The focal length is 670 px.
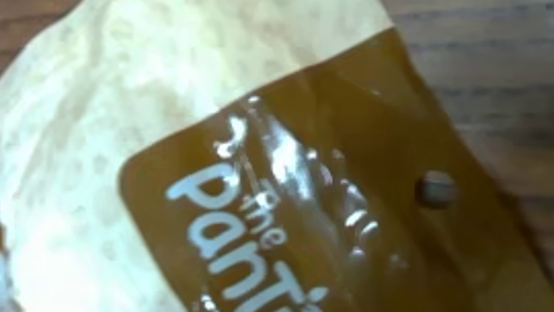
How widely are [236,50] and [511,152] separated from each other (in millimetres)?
59

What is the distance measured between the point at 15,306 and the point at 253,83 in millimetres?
72

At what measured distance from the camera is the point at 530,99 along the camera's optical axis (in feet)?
0.427

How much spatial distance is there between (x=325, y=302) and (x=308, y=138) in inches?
1.23

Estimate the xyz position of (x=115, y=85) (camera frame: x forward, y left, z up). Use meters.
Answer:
(0.137, 0.033, 0.014)

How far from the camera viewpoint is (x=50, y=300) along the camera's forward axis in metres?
0.140

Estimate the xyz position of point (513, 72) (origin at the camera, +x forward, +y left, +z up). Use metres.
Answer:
(0.131, -0.048, 0.017)

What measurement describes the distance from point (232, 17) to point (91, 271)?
0.059 metres

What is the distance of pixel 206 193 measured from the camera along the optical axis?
12.9 cm

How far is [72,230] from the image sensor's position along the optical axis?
13.7 centimetres

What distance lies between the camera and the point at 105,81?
0.138 meters

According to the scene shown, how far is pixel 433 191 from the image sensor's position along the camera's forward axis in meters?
0.133

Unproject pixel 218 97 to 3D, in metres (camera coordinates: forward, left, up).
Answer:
(0.131, 0.011, 0.011)

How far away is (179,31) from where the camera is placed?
136 mm

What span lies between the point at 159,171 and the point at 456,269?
62 mm

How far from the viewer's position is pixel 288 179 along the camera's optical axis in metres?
0.127

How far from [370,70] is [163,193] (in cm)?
4.9

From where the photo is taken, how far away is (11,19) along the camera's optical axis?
0.173 meters
